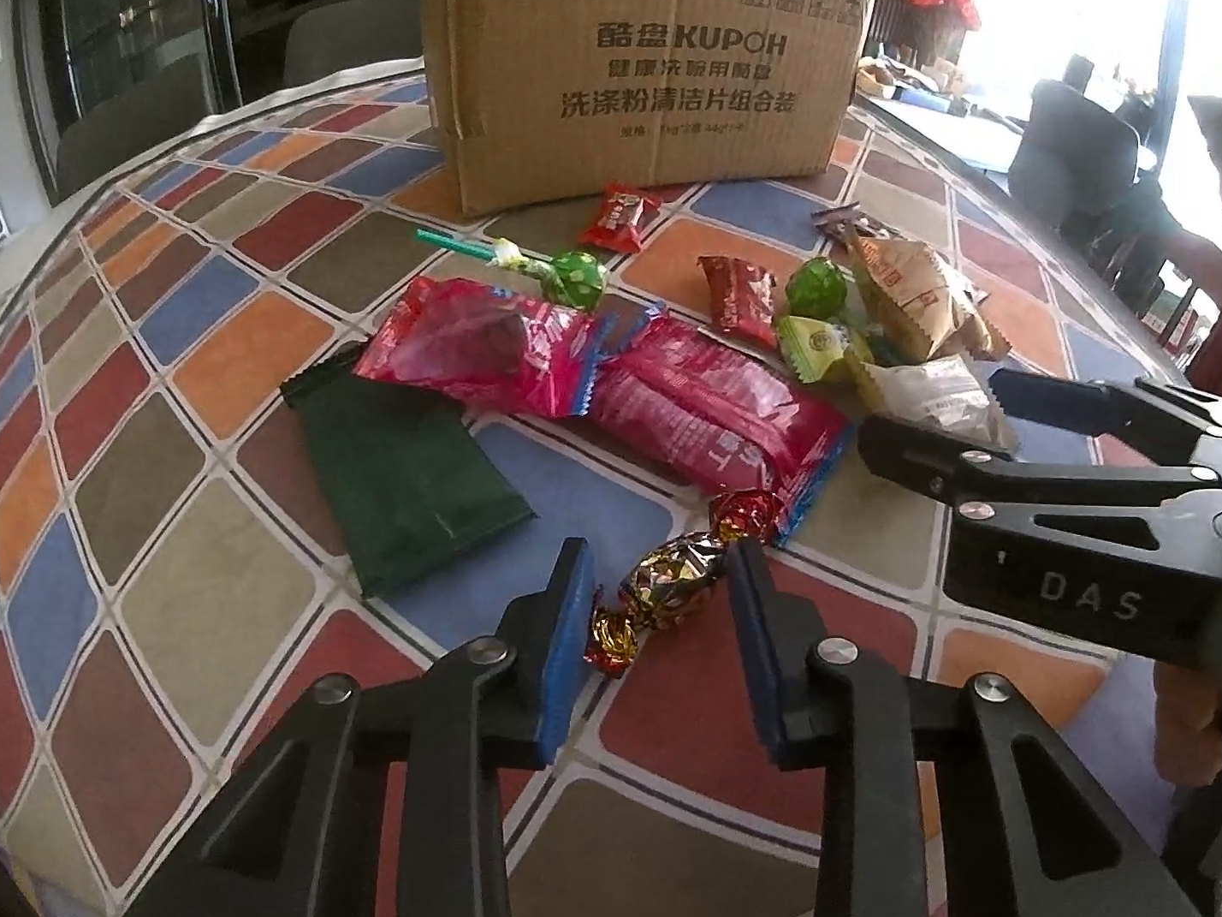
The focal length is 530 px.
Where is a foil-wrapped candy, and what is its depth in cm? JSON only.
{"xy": [668, 585], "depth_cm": 11.4}
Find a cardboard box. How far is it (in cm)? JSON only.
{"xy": [592, 48], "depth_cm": 18.7}
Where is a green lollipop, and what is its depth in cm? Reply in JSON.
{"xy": [816, 291], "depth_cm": 19.1}
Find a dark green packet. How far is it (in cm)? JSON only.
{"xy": [412, 492], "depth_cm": 13.3}
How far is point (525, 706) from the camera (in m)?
0.07
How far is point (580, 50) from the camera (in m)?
0.19
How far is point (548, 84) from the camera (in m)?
0.19
